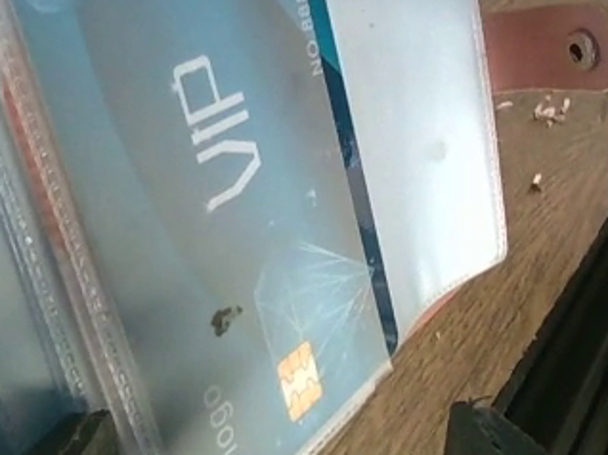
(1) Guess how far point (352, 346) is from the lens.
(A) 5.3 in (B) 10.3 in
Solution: (A) 5.3 in
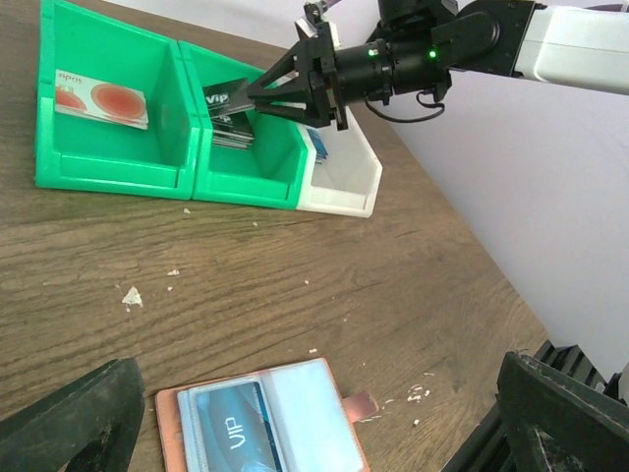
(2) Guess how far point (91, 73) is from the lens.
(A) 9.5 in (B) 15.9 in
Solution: (B) 15.9 in
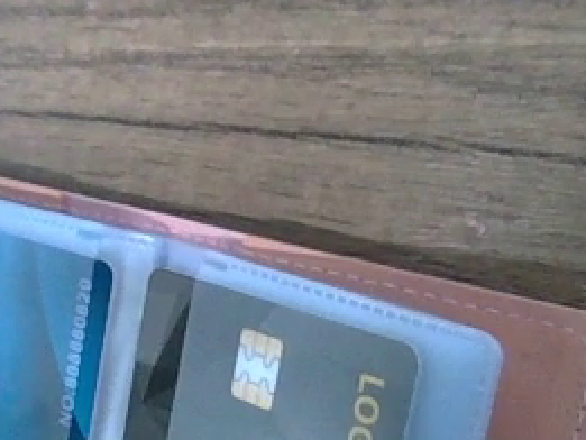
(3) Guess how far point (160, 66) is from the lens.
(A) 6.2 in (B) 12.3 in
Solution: (A) 6.2 in
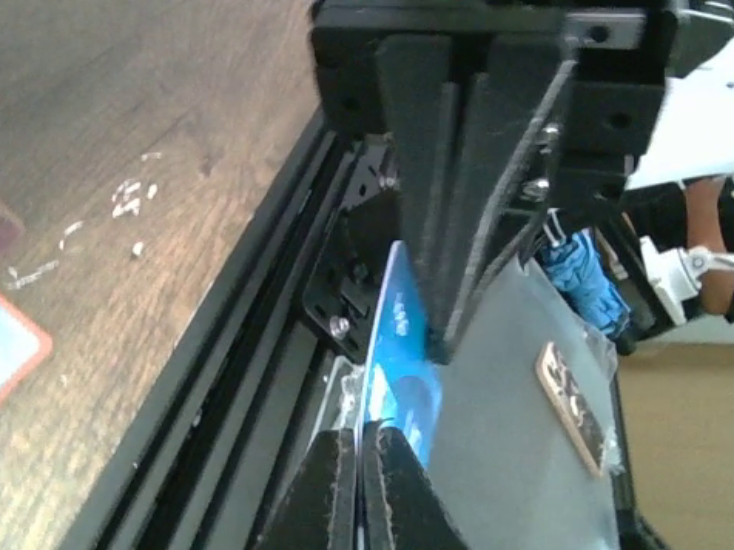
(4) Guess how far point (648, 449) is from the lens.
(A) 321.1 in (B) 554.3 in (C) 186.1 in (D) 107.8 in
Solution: (D) 107.8 in
